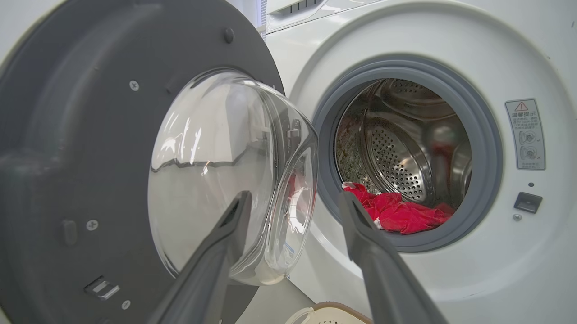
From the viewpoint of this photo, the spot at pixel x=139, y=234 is 17.7 centimeters away.
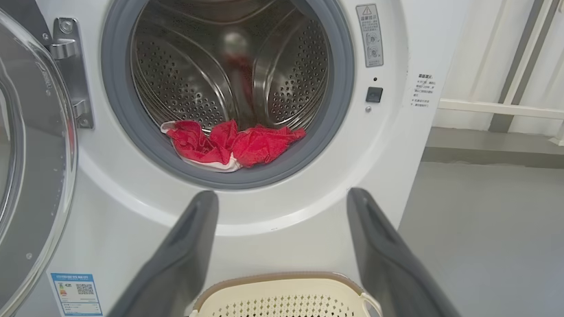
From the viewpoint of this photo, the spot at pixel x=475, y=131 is 152.8 centimeters away.
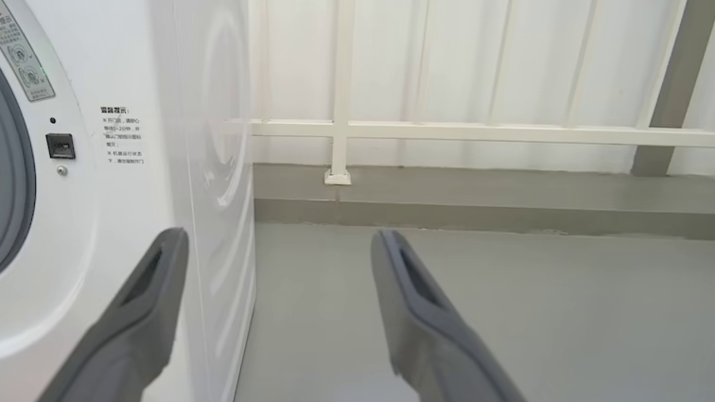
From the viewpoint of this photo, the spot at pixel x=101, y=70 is 29.2 centimeters away.
